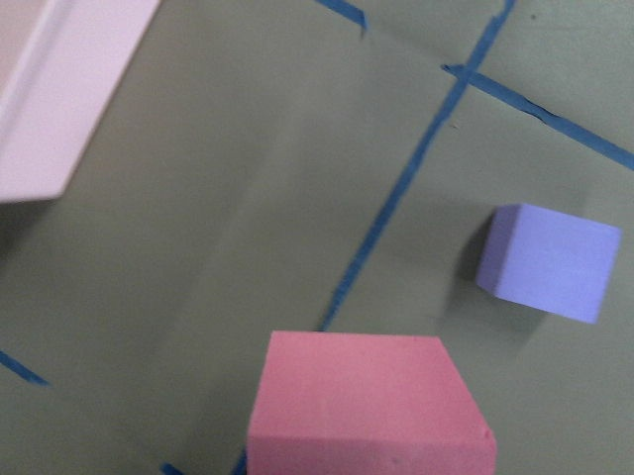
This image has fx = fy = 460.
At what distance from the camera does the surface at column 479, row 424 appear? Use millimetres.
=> 183 millimetres
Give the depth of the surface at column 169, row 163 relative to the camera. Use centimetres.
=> 37.3 centimetres
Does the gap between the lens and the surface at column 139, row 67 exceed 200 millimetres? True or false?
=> true
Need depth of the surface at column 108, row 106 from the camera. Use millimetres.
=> 378 millimetres
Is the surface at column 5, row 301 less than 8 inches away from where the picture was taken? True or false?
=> false
